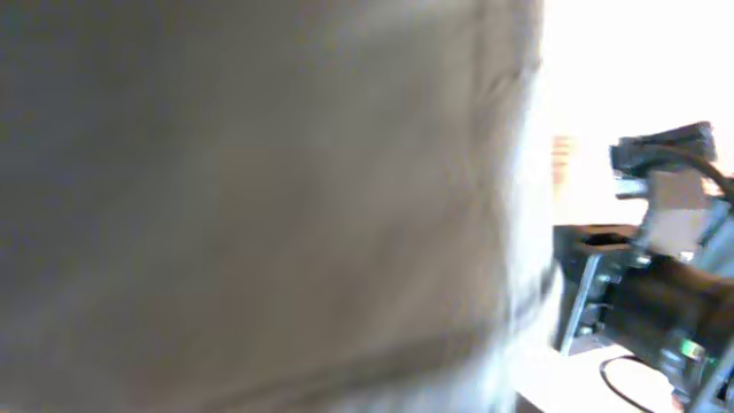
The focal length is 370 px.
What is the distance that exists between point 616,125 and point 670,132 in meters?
0.10

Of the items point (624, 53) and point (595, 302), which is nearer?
point (595, 302)

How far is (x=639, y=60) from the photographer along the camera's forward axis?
0.28m

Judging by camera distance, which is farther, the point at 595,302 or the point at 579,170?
the point at 579,170

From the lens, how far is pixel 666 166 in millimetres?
200

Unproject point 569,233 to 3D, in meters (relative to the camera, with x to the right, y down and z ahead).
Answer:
(0.123, 0.016, 0.227)

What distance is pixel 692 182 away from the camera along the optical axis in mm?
201

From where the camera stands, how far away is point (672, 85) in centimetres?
29.9

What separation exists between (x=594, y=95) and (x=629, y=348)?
0.18 metres

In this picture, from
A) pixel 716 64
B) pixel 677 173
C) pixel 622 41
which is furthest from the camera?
pixel 716 64

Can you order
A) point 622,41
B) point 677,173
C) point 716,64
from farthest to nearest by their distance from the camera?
point 716,64, point 622,41, point 677,173

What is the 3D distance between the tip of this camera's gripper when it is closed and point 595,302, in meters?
0.17

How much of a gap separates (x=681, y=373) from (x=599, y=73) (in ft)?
0.69

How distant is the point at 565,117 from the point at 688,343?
6.80 inches

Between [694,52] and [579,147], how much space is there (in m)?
0.12

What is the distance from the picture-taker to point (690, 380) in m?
0.17

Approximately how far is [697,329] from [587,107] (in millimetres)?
177

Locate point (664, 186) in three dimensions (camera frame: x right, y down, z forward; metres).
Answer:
(0.158, -0.011, 0.197)

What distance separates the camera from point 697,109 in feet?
1.03

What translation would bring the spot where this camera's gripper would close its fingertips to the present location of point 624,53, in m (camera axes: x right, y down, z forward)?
(0.194, -0.150, 0.183)

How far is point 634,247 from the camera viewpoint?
8.06 inches

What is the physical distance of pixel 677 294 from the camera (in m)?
0.18

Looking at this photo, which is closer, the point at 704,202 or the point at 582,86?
the point at 704,202

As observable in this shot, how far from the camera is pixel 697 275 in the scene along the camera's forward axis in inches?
7.47

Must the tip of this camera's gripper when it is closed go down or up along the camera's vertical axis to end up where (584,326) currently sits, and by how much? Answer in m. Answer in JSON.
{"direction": "down", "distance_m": 0.035}

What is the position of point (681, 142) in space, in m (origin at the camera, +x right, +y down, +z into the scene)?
(0.175, -0.036, 0.205)
